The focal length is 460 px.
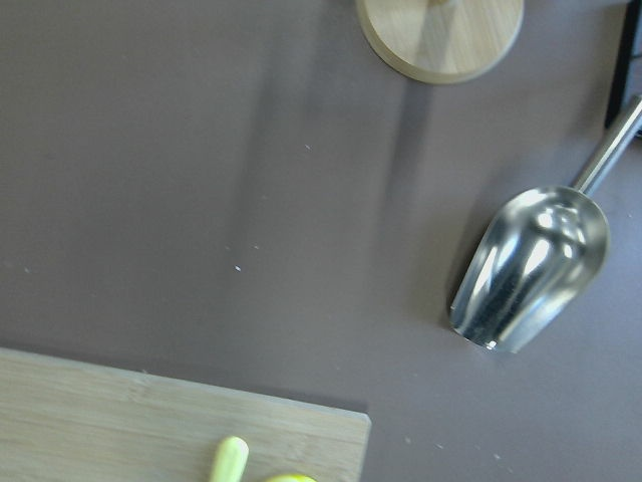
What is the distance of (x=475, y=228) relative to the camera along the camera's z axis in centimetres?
40.8

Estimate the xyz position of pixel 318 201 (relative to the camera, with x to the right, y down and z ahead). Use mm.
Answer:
(-3, -33, 396)

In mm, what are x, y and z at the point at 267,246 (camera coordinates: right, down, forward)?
(-46, 6, 390)

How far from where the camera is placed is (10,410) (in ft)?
1.147

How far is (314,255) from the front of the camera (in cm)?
39.4

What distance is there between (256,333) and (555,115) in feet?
1.081

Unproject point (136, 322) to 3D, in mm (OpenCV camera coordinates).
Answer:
(-151, 68, 377)

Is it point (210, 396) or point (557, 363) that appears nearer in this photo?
point (210, 396)

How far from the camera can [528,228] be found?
38.5 cm

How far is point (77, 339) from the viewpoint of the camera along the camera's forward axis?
372 mm

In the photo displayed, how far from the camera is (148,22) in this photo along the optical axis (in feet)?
1.279

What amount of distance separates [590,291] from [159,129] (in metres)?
0.402

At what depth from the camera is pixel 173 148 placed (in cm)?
38.6

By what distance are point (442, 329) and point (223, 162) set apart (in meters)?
0.236

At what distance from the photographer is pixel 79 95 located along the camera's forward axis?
1.251ft

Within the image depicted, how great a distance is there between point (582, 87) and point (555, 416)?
0.974ft

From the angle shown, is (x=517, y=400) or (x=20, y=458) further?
(x=517, y=400)

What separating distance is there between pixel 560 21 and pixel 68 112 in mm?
441

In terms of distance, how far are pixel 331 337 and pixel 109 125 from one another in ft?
0.837

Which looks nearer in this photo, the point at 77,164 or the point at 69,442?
the point at 69,442

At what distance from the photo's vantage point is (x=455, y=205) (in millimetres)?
407
